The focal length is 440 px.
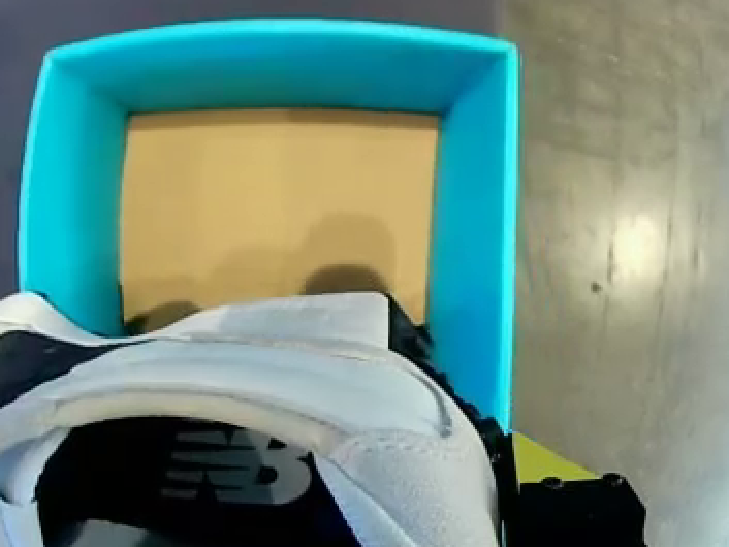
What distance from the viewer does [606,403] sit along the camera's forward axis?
1229 mm

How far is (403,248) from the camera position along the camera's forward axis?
356 millimetres

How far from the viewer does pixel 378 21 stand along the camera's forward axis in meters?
0.348

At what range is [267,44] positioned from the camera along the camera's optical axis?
0.735 feet

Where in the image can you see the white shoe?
(310, 389)

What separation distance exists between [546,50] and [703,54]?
77.4 centimetres

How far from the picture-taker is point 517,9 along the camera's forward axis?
111.7 centimetres

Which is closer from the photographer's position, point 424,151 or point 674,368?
point 424,151

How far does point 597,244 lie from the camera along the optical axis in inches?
46.69

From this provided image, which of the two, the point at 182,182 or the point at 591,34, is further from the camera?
the point at 591,34

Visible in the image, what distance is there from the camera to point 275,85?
0.292m

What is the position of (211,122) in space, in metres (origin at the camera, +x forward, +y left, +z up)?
(0.339, 0.136, 0.124)

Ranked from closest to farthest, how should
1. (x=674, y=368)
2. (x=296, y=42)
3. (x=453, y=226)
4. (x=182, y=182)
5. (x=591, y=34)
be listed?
1. (x=296, y=42)
2. (x=453, y=226)
3. (x=182, y=182)
4. (x=591, y=34)
5. (x=674, y=368)

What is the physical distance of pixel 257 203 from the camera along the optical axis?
347mm

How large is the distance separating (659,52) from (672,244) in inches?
28.66

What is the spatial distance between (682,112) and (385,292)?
1.495 meters

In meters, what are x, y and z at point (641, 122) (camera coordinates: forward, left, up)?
(1.169, -0.889, 0.520)

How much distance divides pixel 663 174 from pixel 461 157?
4.318 ft
